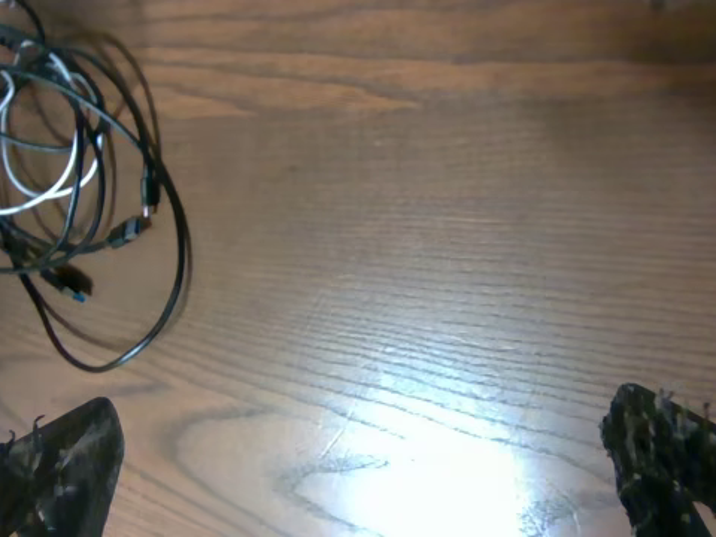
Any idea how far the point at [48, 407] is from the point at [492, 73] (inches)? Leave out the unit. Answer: 15.9
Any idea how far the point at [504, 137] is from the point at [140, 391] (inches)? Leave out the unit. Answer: 11.5
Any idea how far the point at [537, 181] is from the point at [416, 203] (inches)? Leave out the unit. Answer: 2.3
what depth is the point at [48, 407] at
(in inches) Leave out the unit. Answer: 15.1
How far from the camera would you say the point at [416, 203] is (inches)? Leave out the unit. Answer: 9.9
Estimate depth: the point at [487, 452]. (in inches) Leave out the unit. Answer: 9.8
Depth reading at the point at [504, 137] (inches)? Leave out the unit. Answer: 9.2
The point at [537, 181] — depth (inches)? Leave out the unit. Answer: 9.0
